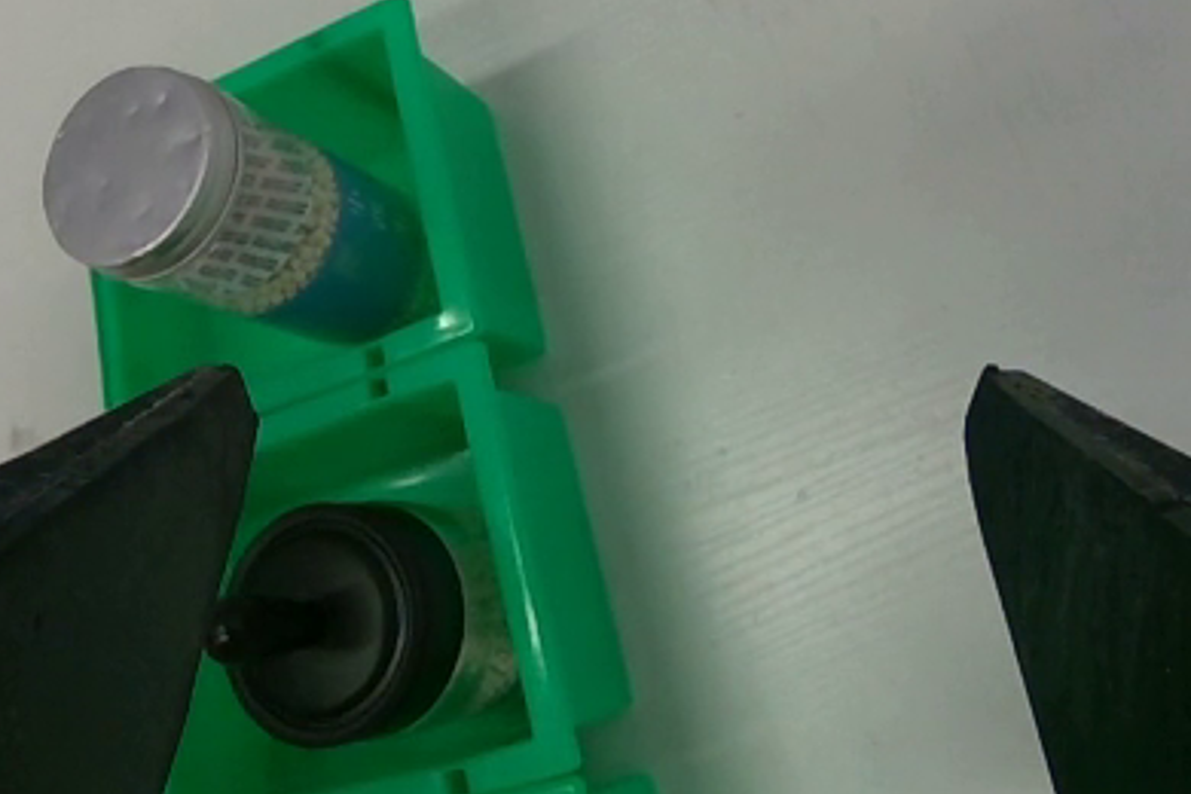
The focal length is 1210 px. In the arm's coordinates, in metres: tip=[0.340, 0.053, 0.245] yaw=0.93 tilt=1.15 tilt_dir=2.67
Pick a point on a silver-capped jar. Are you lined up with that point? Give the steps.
Silver-capped jar: pixel (172, 187)
Where the gripper would land if lowered vertically: (904, 492)
Gap right in the image ≈ -0.158 m
Gap up in the image ≈ 0.073 m
Image right, in the arm's axes = (cos(yaw), sin(yaw)) = (cos(0.93), sin(0.93)) = (0.598, 0.802)
Image up, in the arm's axes = (-sin(yaw), cos(yaw)) = (-0.802, 0.598)
Move = gap right × image right + gap up × image up = -0.158 × (0.598, 0.802) + 0.073 × (-0.802, 0.598) = (-0.153, -0.083) m
Goal = tip + move = (0.340, 0.053) + (-0.153, -0.083) = (0.187, -0.030) m
Distance to move = √((-0.153)² + (-0.083)²) = 0.174 m
Lined up (within 0.02 m)? 0.174 ≥ 0.02, so no
